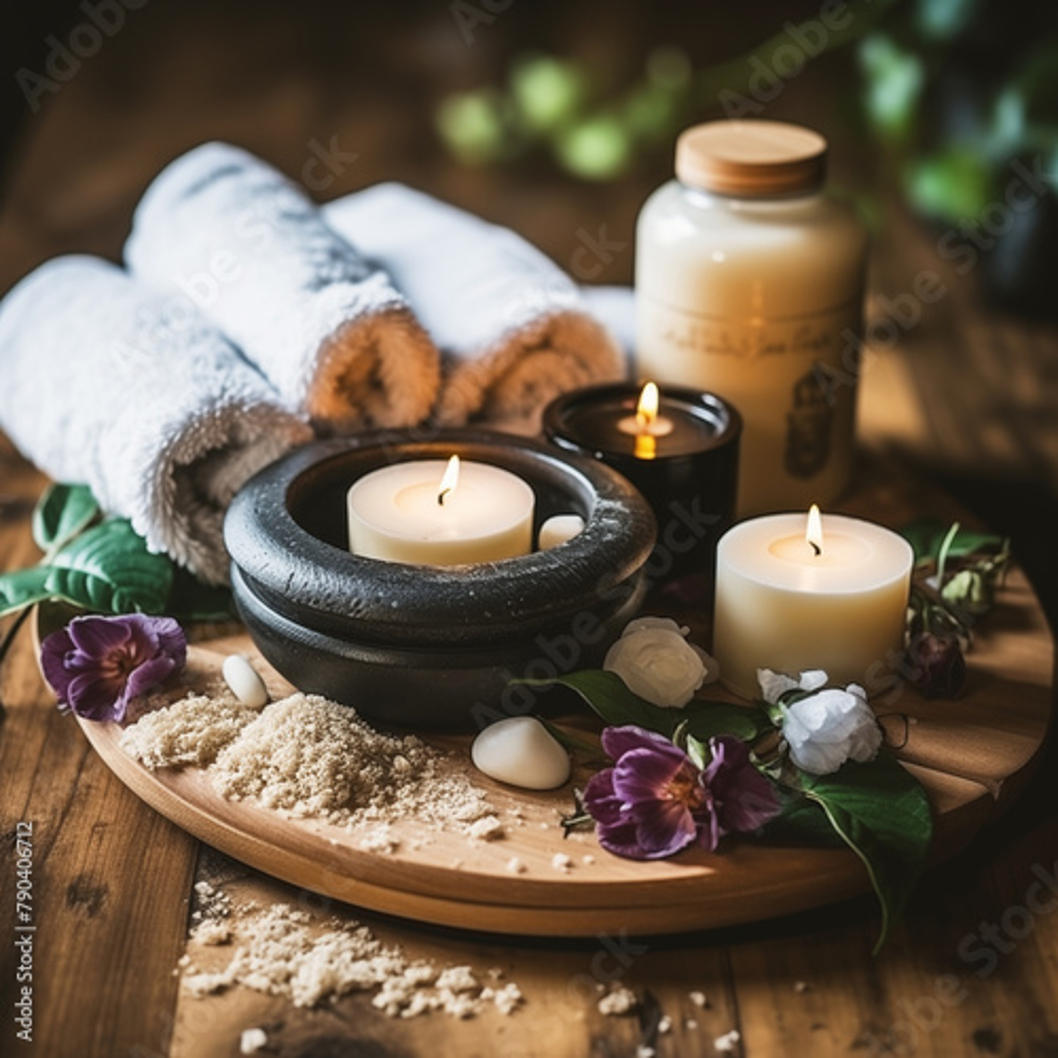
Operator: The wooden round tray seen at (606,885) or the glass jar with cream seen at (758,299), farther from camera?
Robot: glass jar with cream
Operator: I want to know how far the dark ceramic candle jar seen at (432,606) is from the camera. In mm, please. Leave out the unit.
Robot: 790
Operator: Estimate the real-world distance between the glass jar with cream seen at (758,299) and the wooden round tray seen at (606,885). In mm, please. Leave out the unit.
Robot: 296
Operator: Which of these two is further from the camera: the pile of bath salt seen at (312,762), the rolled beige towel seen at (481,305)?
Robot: rolled beige towel
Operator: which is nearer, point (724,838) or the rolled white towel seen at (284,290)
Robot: point (724,838)
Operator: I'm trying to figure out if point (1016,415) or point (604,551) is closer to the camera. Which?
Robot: point (604,551)
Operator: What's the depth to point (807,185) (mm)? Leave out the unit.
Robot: 955
